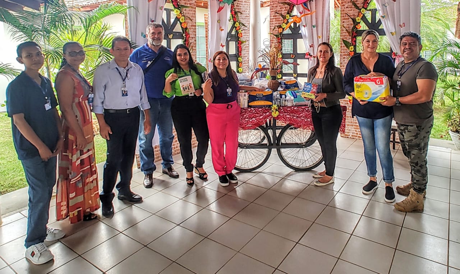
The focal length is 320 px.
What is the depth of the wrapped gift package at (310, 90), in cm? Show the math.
Opposite edges: (303, 87), (320, 91)
Actual size ≈ 19.8 cm
Size in the image = √((320 − 303)² + (91 − 87)²) = 17 px
Distance = focal length × actual size / size in the image = 320 × 19.8 / 17 = 372.7 cm
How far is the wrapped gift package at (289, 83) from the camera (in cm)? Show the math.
Opposite edges: (280, 85), (298, 84)
Actual size ≈ 23.4 cm
Size in the image = √((298 − 280)² + (85 − 84)²) = 18 px
Distance = focal length × actual size / size in the image = 320 × 23.4 / 18 = 416.0 cm
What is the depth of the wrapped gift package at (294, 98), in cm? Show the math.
Opposite edges: (280, 101), (309, 101)
Actual size ≈ 35.2 cm
Size in the image = 309 − 280 = 29 px
Distance = focal length × actual size / size in the image = 320 × 35.2 / 29 = 388.4 cm
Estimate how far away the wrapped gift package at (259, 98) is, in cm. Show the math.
Opposite edges: (248, 98), (273, 98)
Actual size ≈ 30.7 cm
Size in the image = 273 − 248 = 25 px
Distance = focal length × actual size / size in the image = 320 × 30.7 / 25 = 393.0 cm
